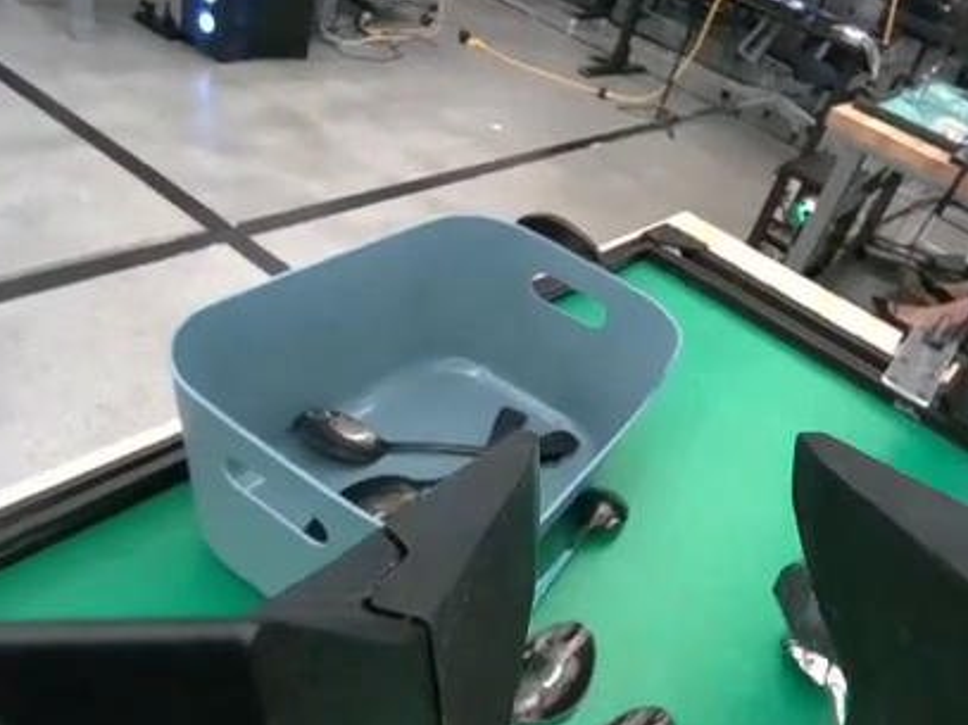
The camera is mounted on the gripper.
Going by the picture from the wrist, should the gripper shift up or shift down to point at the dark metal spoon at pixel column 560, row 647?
down
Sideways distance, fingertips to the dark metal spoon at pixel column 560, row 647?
left by 3.0 centimetres
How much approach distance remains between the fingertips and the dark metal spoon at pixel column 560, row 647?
21.4 centimetres
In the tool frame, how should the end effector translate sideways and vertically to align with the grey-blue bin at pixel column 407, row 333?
left by 14.3 centimetres; down by 12.7 centimetres
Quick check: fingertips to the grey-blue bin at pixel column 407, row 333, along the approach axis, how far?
40.3 centimetres
